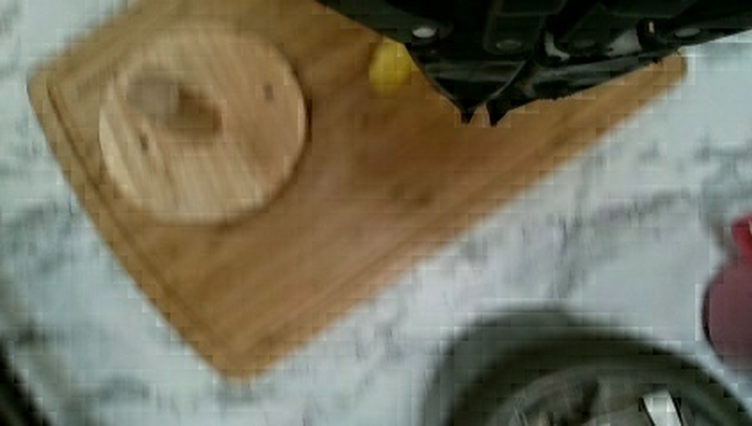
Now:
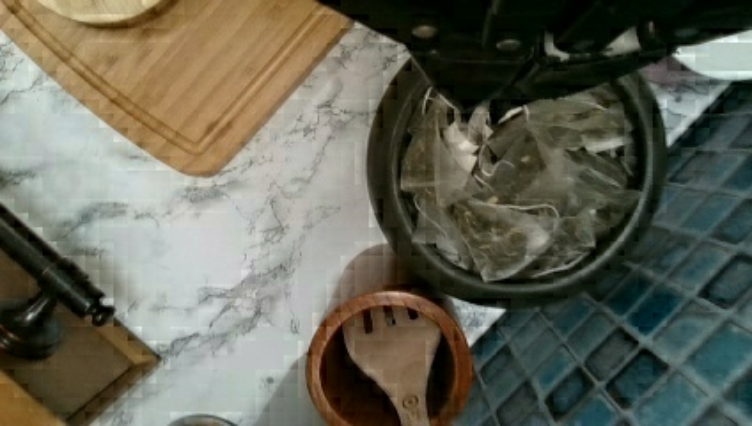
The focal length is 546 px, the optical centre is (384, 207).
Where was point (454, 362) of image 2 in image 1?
out of view
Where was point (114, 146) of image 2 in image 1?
[155, 330]
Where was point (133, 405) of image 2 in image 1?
out of view
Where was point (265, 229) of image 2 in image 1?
out of view
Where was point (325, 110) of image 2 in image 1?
[382, 333]
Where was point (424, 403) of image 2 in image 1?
out of view
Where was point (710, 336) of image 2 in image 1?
out of view
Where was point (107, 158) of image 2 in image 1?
[145, 339]
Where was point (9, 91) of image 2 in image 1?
[64, 251]
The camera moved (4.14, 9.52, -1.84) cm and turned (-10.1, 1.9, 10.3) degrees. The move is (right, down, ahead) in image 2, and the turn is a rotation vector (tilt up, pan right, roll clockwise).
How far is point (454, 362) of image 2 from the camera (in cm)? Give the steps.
Match in image 1: out of view, so can't triangulate
Estimated depth ≈ 29.9 cm
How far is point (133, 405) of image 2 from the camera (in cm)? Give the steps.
Match in image 1: out of view, so can't triangulate
Estimated depth ≈ 46.0 cm
